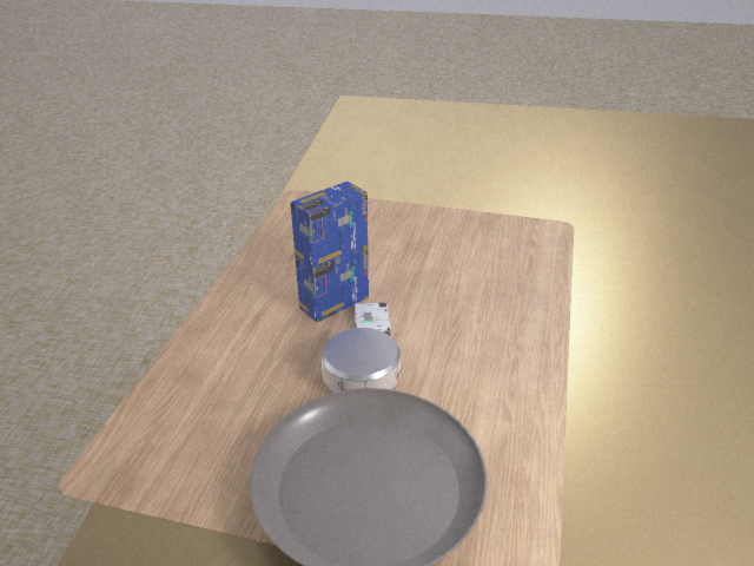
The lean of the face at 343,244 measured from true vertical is 0°.
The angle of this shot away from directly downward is 55°.
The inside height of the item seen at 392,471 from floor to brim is 21 mm.
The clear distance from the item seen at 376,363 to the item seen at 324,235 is 63 mm.
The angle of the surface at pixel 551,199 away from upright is 90°.
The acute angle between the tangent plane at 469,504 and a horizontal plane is 39°.
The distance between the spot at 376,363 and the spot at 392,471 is 120 mm.
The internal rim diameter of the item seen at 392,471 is 204 mm.
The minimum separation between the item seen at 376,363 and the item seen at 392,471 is 6 mm.
